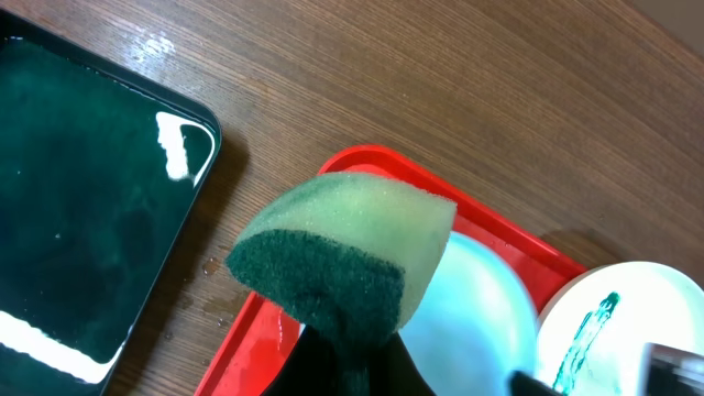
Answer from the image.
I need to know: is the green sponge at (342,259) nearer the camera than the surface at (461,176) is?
yes
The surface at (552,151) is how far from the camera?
0.338 m
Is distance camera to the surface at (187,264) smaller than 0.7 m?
yes
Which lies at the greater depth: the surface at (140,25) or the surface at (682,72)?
the surface at (682,72)
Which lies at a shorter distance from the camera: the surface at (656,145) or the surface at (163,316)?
the surface at (163,316)
